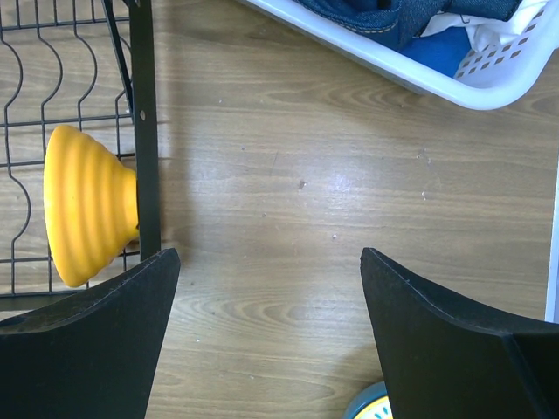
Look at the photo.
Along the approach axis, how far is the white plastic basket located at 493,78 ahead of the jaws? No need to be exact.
~14cm.

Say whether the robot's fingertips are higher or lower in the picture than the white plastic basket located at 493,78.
Lower.

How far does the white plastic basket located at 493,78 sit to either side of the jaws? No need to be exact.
Right by 16cm.

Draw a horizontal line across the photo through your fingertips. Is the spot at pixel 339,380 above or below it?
Below.

